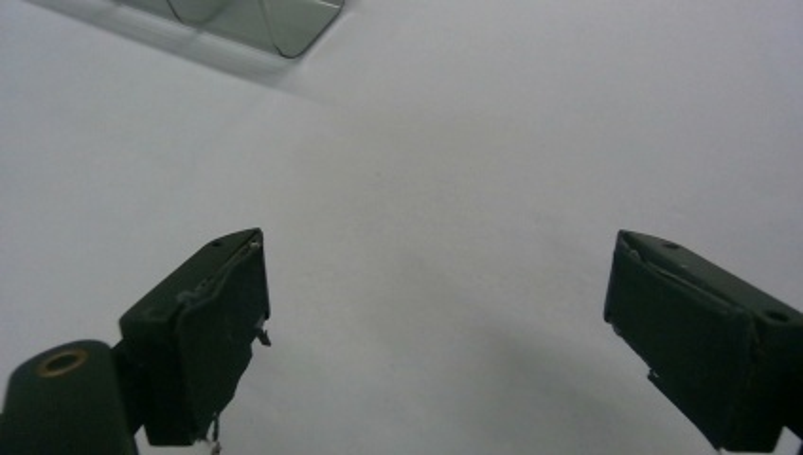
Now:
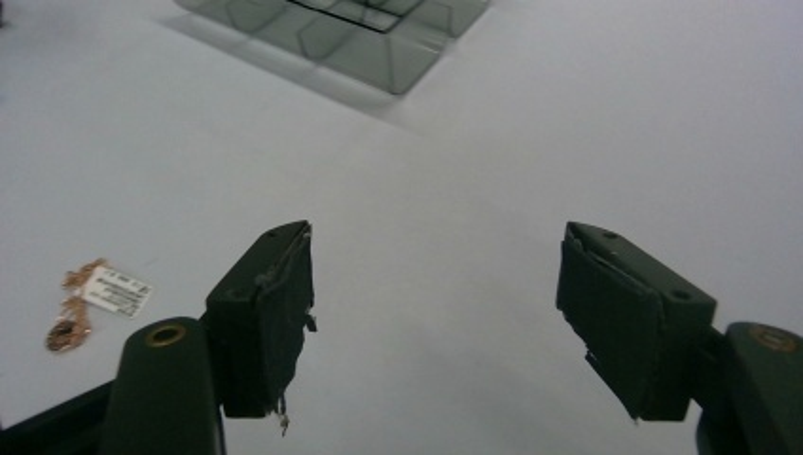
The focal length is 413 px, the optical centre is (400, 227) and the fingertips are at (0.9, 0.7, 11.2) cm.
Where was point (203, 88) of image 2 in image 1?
[58, 66]
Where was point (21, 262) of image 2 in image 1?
out of view
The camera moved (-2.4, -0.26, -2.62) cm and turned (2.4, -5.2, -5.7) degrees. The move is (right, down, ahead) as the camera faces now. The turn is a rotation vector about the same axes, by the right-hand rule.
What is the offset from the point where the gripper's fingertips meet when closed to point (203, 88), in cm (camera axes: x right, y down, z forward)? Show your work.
Same point in image 1: (58, 66)
Lens distortion: small
Without the rotation = (58, 66) rotated by (-2.4, 5.2, 5.7) degrees = (137, 67)
Parallax in x = 137 − 203 = -66 px
Pixels from centre = 137 − 400 = -263 px
Depth = (focal length × move right − pixels from centre × move ahead) ÷ parallax = (413 × (-2.4) − (-263) × (-2.62)) ÷ (-66) = (-991.2 − 689.06) ÷ (-66) = -1680.26 ÷ (-66) = 25.5 cm
Right of the camera = (x − centre x) × depth ÷ focal length = (203 − 400) × 25.5 ÷ 413 = -12.2 cm
Down from the camera = (y − centre y) × depth ÷ focal length = (88 − 227) × 25.5 ÷ 413 = -8.6 cm
Offset = (right, down, depth) − fingertips = (-12.2, -8.6, 25.5) − (0.9, 0.7, 11.2) = (-13.1, -9.3, 14.3) cm
If I closed now, would that point be between the fingertips? no
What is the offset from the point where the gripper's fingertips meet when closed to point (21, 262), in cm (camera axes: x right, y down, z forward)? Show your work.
Same point in image 1: out of view, so can't triangulate
Depth by eye ≈ 19.0 cm
Right of the camera ≈ -17.6 cm
Down from the camera ≈ 1.7 cm
Offset = (right, down, depth) − fingertips = (-17.6, 1.7, 19.0) − (0.9, 0.7, 11.2) = (-18.5, 1.0, 7.8) cm
If I closed now, would that point be between the fingertips? no
